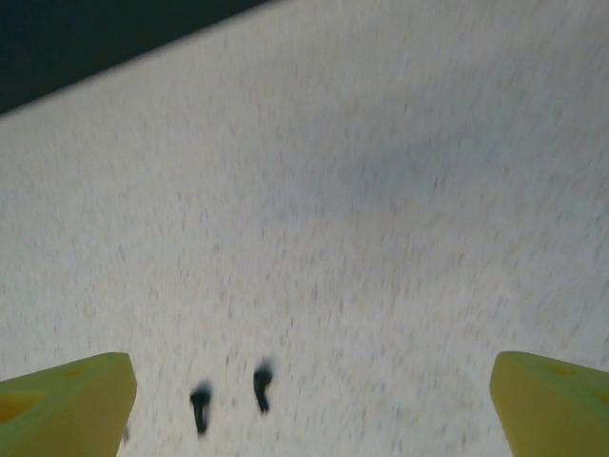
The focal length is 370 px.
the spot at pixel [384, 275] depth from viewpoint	11.2 in
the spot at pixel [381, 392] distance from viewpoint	10.1 in
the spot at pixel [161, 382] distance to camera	12.0 in
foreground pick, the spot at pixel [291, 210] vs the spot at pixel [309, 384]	the spot at pixel [309, 384]
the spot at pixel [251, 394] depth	11.1 in
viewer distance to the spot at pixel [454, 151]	11.9 in
